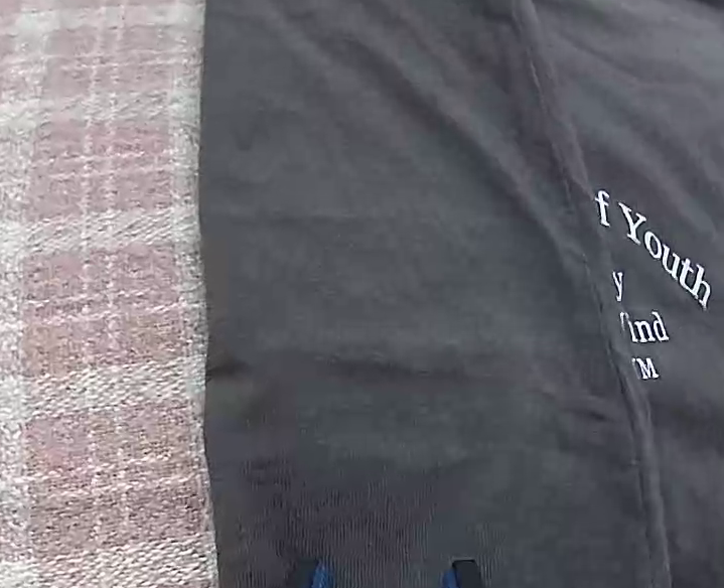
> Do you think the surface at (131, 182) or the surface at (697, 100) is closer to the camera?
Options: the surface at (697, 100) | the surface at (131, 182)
the surface at (131, 182)
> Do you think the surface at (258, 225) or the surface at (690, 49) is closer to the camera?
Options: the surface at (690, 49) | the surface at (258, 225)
the surface at (258, 225)
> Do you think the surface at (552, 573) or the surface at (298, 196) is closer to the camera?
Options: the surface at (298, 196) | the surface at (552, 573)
the surface at (552, 573)
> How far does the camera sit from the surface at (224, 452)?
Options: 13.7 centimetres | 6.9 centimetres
13.7 centimetres
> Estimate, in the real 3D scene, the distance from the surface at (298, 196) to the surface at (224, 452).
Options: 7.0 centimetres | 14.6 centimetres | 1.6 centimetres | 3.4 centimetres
7.0 centimetres
